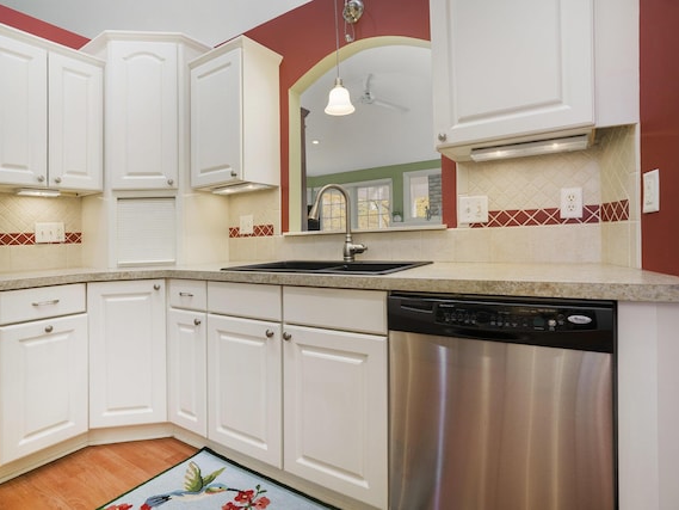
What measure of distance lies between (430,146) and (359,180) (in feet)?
2.30

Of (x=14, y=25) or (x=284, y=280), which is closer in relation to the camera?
(x=284, y=280)

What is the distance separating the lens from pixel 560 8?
1353mm

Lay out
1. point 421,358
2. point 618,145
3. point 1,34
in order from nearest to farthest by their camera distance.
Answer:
point 421,358 < point 618,145 < point 1,34

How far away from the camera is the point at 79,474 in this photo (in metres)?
1.73

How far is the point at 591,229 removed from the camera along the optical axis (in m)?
1.62

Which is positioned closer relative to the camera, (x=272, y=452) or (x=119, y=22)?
(x=272, y=452)

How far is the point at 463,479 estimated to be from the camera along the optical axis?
3.84 ft

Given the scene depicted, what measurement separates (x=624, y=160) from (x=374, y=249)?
113cm

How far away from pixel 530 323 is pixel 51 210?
8.78ft

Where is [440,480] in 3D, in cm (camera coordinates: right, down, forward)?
(31, 70, 121)

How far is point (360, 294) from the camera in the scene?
4.46 ft

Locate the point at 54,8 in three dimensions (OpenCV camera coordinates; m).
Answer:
(-1.80, -1.55, 2.36)

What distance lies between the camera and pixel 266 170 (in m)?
2.36

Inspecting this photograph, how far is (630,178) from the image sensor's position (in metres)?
1.38

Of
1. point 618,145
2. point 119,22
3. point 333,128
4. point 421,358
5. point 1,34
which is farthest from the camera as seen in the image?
point 333,128

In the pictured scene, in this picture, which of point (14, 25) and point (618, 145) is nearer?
point (618, 145)

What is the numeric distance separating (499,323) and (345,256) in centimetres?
108

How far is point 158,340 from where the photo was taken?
6.57ft

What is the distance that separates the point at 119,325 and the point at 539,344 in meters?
1.92

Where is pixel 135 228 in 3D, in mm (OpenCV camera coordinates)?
(-1246, -160, 2300)

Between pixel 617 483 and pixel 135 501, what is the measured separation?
1.68 m

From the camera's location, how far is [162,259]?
2.35 metres
